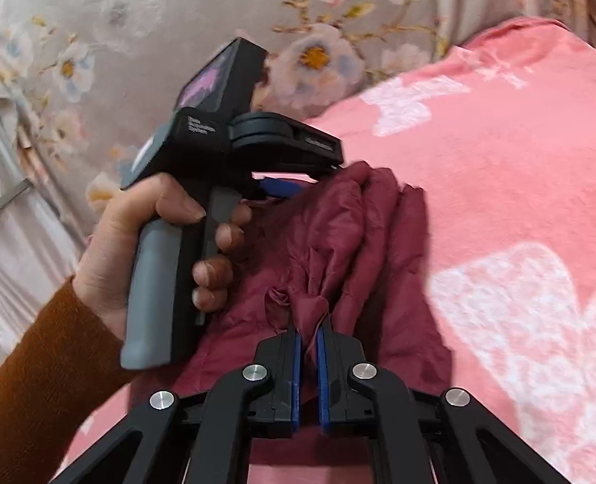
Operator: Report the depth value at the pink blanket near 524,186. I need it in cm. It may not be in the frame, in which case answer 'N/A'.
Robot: 22.8 cm.
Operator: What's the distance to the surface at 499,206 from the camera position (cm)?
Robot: 23.2 cm.
